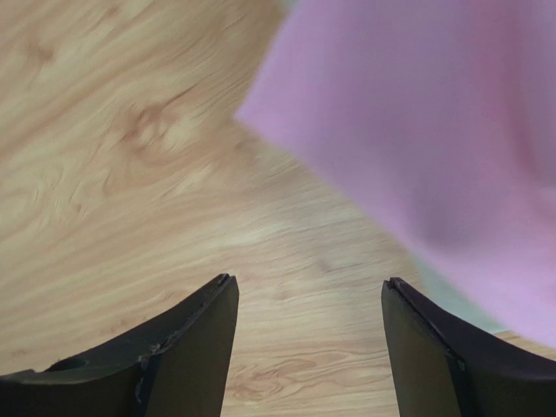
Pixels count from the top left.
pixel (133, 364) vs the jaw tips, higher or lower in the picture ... lower
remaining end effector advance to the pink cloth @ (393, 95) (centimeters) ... 6.5
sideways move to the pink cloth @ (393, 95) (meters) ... 0.034 to the right
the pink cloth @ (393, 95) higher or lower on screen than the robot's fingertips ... higher
